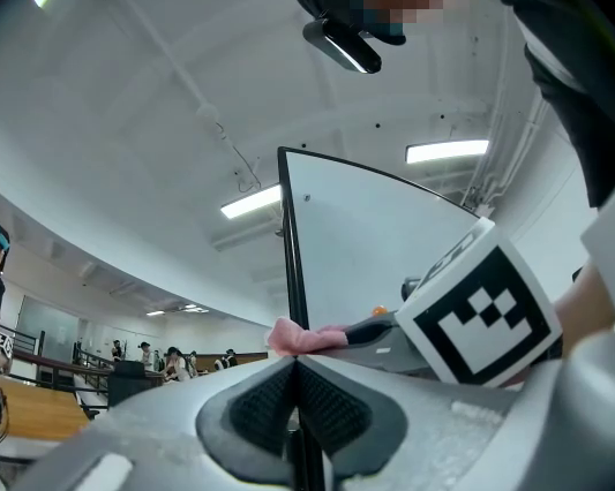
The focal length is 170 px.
Q: Compare the depth of the point at (156, 323) and the point at (441, 191); which is closer to the camera?
A: point at (441, 191)
Q: Tell me if the point at (234, 197) is beyond 1 m from the camera.
A: Yep
Q: What is the distance between the camera and the point at (324, 151), in m? Just the number.
A: 2.30
Q: How far away from the viewer does the point at (279, 264) sit, in m? Just the number.
A: 3.83
Q: Which is nearest the camera out of the point at (224, 320) and the point at (383, 181)?
A: point at (383, 181)
